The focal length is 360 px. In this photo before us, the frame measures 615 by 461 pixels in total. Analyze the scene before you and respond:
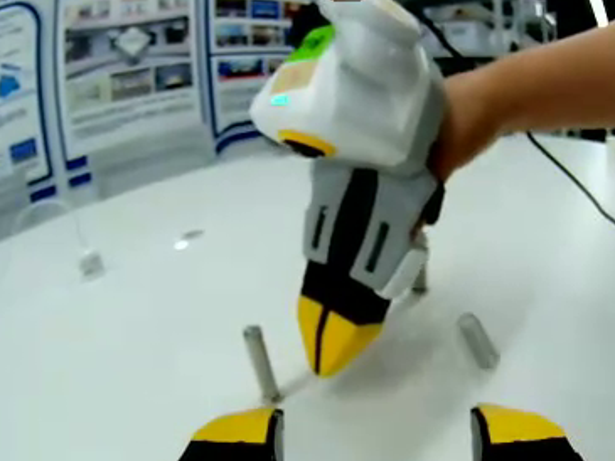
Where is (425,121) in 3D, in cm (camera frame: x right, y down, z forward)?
(5.2, -4.9, 14.9)

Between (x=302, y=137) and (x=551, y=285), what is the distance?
0.974 feet

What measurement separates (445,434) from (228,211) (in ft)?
1.76

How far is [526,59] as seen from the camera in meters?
0.17

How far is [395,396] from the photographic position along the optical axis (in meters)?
0.21

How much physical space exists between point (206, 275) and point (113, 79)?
1.98m

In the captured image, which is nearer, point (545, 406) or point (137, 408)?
point (545, 406)

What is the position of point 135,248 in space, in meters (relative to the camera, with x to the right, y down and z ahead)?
(-0.274, 0.025, 0.520)

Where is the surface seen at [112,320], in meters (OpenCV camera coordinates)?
(-0.210, 0.090, 0.330)

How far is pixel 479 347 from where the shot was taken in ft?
0.77

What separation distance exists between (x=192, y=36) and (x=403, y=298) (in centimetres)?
233.4

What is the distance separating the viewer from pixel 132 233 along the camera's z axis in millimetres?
596

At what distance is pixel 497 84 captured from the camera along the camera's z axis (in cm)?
17.6

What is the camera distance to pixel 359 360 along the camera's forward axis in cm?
24.5

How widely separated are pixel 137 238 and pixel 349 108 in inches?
21.06

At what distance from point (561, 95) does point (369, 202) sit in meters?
0.13

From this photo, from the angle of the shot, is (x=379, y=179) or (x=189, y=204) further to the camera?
(x=189, y=204)

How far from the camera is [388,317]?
0.29 metres

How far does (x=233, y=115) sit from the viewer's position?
2.39m

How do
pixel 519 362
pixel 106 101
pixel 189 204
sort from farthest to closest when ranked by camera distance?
pixel 106 101 → pixel 189 204 → pixel 519 362

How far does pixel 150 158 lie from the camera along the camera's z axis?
41.35 inches

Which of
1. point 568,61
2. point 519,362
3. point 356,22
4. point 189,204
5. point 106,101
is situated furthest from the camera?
point 106,101

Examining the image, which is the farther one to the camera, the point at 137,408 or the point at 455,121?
the point at 137,408
